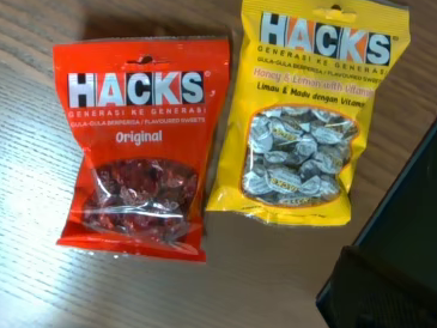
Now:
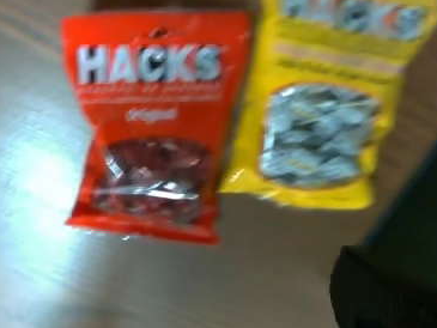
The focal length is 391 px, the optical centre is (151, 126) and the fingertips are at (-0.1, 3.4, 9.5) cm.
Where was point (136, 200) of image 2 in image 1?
[126, 219]
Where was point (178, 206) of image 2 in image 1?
[167, 224]
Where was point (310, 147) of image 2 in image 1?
[292, 166]
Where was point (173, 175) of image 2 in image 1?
[160, 195]
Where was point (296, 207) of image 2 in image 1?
[280, 224]
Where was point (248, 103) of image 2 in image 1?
[231, 125]
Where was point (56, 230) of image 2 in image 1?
[48, 249]
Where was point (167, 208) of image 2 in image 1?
[155, 227]
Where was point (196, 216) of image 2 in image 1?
[184, 234]
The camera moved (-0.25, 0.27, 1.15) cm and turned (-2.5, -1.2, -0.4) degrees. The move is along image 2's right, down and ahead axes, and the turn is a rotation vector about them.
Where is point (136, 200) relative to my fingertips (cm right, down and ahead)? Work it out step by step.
Same point in image 1: (126, 219)
Lens distortion: small
Corrected for the turn = (126, 219) rotated by (2.5, 1.2, 0.4) degrees = (134, 201)
Parallax in x = 134 - 136 = -2 px, too small to triangulate
Estimated depth: about 26.0 cm
Right of the camera = (x - centre x) * depth / focal length = (136 - 151) * 26.0 / 391 = -1.0 cm
Down from the camera = (y - centre y) * depth / focal length = (200 - 126) * 26.0 / 391 = 4.9 cm
From the fingertips = (right, down, depth) - fingertips = (-1.0, 4.9, 26.0) - (-0.1, 3.4, 9.5) = (-0.9, 1.5, 16.5) cm
Between the fingers? no
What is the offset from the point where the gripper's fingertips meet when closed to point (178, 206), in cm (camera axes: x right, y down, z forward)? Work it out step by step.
Same point in image 1: (167, 224)
Lens distortion: small
Corrected for the turn = (167, 224) rotated by (2.5, 1.2, 0.4) degrees = (174, 206)
Parallax in x = 174 - 178 = -4 px, too small to triangulate
Estimated depth: about 26.1 cm
Right of the camera = (x - centre x) * depth / focal length = (178 - 151) * 26.1 / 391 = 1.8 cm
Down from the camera = (y - centre y) * depth / focal length = (206 - 126) * 26.1 / 391 = 5.3 cm
From the fingertips = (right, down, depth) - fingertips = (1.8, 5.3, 26.1) - (-0.1, 3.4, 9.5) = (1.9, 1.9, 16.6) cm
Between the fingers? no
